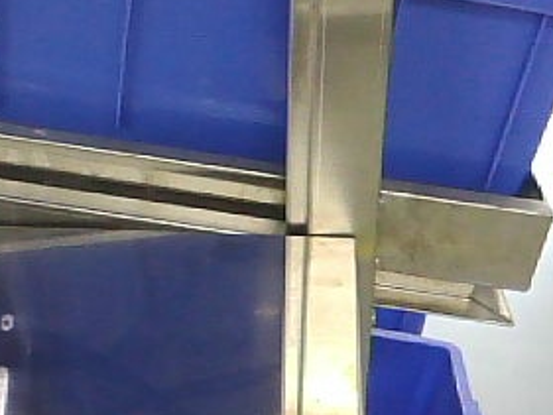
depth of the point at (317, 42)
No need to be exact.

64cm from the camera.

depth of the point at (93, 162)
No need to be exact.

73cm from the camera.

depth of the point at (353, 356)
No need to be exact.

56cm from the camera.

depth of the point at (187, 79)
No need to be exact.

75cm from the camera.

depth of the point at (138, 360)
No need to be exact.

56cm from the camera.

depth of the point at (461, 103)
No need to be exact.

75cm from the camera.

